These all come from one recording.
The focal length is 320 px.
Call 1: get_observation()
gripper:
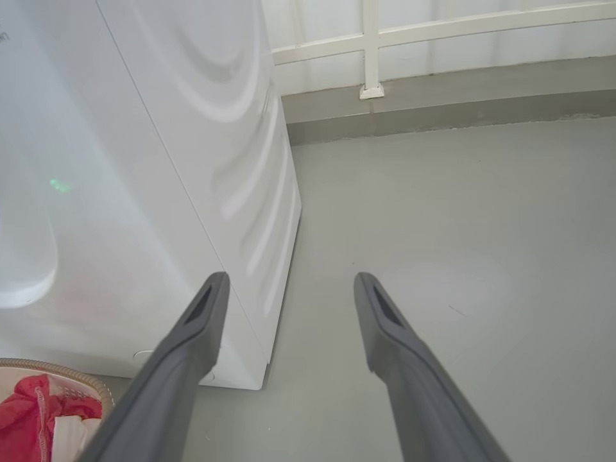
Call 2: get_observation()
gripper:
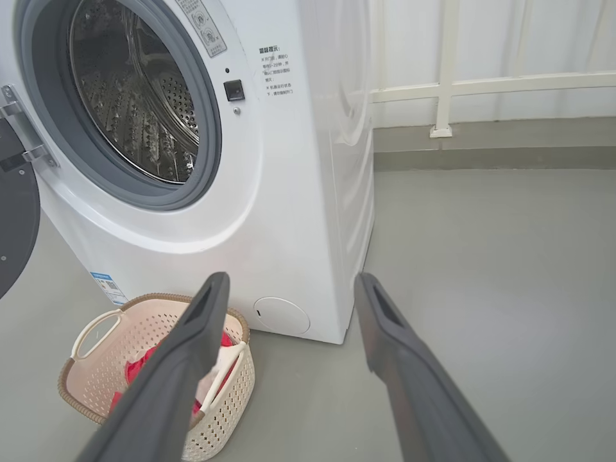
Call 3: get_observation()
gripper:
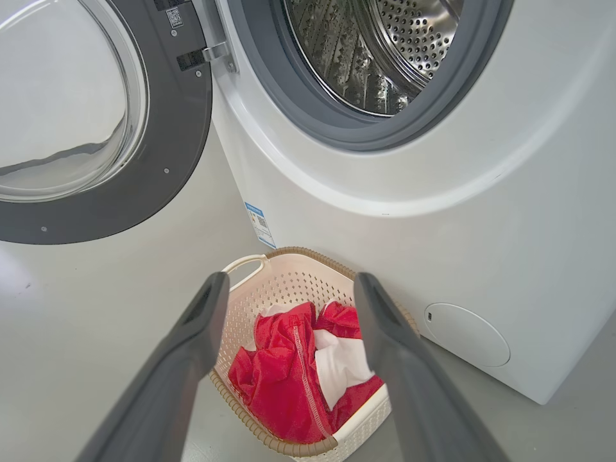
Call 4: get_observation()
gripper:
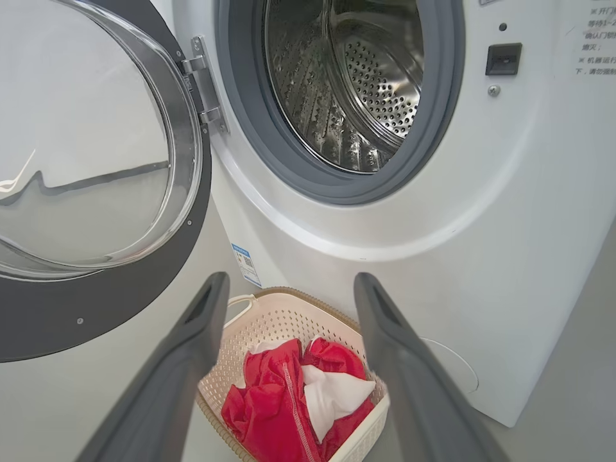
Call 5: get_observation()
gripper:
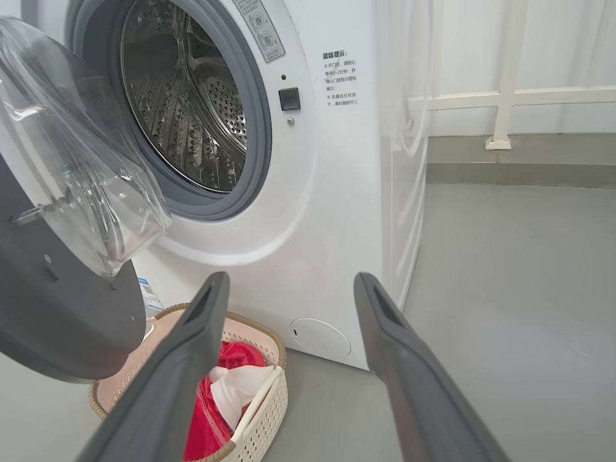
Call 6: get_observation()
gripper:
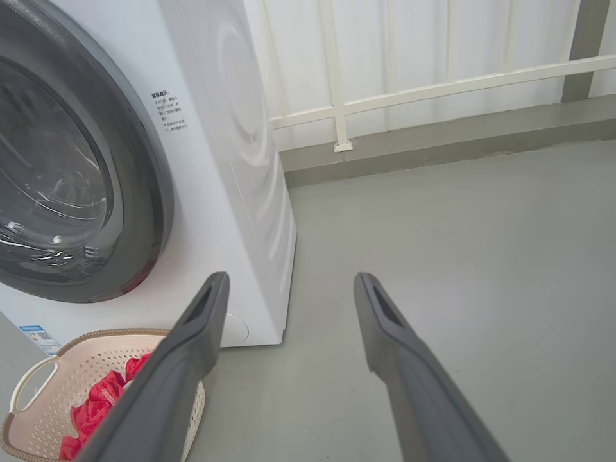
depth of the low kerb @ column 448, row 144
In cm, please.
Roughly 124.4 cm from the viewpoint.
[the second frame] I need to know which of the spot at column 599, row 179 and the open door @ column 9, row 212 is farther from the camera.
Farther: the spot at column 599, row 179
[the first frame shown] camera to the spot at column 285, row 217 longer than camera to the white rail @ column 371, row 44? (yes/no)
No
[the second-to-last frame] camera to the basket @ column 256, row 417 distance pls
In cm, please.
About 39.9 cm.
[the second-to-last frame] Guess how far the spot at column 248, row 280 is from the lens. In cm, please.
53.7 cm, roughly.
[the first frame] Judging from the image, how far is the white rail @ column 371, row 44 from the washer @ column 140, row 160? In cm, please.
About 98.7 cm apart.
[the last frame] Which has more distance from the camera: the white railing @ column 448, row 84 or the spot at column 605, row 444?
The white railing @ column 448, row 84, by depth.
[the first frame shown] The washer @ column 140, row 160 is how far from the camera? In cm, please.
The camera is 21.8 cm from the washer @ column 140, row 160.
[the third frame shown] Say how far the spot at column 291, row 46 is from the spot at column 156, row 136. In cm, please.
It's about 24.4 cm.
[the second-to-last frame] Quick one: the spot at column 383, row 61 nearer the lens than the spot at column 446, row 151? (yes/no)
Yes
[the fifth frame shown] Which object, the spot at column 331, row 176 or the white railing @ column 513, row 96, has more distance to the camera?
I think the white railing @ column 513, row 96.
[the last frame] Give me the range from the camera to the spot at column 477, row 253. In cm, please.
81.7 cm or so.
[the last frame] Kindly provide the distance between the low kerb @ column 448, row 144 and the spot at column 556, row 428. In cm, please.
Close to 101.2 cm.
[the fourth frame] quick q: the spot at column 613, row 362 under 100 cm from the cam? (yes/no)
Yes
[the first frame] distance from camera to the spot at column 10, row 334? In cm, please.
It's roughly 41.5 cm from the lens.
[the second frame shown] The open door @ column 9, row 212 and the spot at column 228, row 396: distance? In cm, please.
Estimated: 49.4 cm.
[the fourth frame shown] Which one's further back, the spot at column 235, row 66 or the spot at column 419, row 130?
The more distant is the spot at column 235, row 66.
